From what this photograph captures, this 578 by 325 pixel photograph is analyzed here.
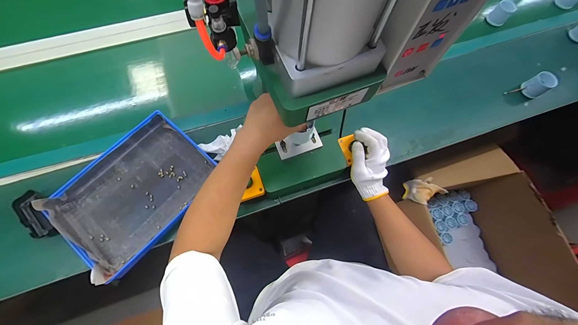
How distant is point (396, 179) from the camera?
1046 mm

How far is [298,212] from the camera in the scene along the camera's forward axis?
1.267 meters

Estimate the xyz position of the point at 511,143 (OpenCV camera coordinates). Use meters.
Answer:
(0.976, -0.083, 1.099)

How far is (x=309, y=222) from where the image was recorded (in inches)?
49.69

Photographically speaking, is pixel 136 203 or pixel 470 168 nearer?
pixel 136 203

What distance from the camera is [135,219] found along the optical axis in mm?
568

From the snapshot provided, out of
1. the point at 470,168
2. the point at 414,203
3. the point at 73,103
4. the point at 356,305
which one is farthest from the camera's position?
the point at 470,168

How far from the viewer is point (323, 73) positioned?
25.7 cm

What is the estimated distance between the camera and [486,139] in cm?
109.2

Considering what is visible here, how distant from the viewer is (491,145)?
1.110 meters

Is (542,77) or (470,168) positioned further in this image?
(470,168)

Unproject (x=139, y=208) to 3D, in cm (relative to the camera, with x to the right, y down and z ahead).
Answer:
(-34.3, 10.5, 57.5)

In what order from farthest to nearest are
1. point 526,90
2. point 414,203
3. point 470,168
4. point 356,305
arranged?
point 470,168 → point 414,203 → point 526,90 → point 356,305

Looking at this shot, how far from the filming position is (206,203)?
0.383 metres

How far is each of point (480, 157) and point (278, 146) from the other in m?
1.111

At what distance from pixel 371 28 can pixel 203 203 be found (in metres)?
0.317

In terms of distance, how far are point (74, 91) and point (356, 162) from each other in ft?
2.618

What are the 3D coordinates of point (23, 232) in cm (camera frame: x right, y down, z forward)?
(-58.2, 15.4, 55.1)

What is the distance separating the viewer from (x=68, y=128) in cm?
65.7

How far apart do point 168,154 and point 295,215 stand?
780mm

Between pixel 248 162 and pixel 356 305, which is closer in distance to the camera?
pixel 356 305

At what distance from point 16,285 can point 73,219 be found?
0.163 meters

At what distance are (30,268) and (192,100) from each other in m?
0.516
